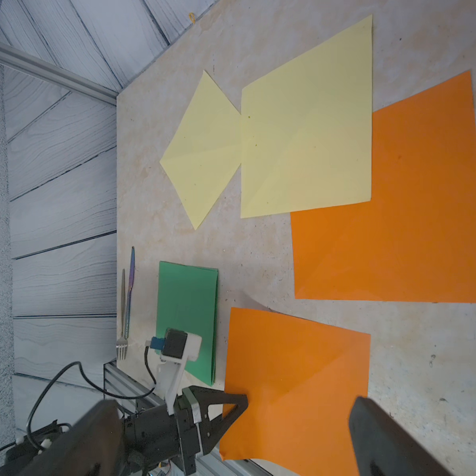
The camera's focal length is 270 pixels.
**Question:** Going 0.08 meters along the direction the fingers point: short of the orange paper @ (x=402, y=246) still?
**Answer:** yes

**Question:** offset fingertips→the sheet @ (x=306, y=106), gripper frame, all three axes
Answer in m. Roughly is fine.
**Answer:** Go 0.09 meters to the right, 0.09 meters up and 0.32 meters forward.

**Question:** Give me the side offset to the orange paper @ (x=402, y=246), measured from the fingertips. Answer in m. Roughly is fine.
**Answer:** Should be 0.17 meters to the right.

